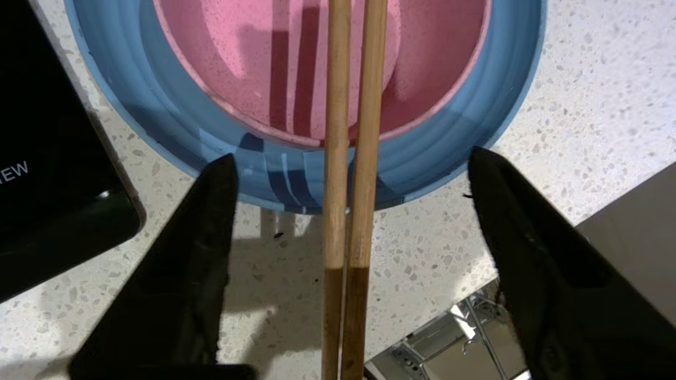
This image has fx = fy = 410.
(1) Of point (654, 93) and the pink bowl at (271, 36), which has the smaller depth?
Solution: the pink bowl at (271, 36)
(2) Depth reading at point (405, 249) (centimeters)?
Solution: 20.0 centimetres
(3) Tell me the distance from the viewpoint to point (574, 148). Give it in centimeters.
Solution: 22.4 centimetres
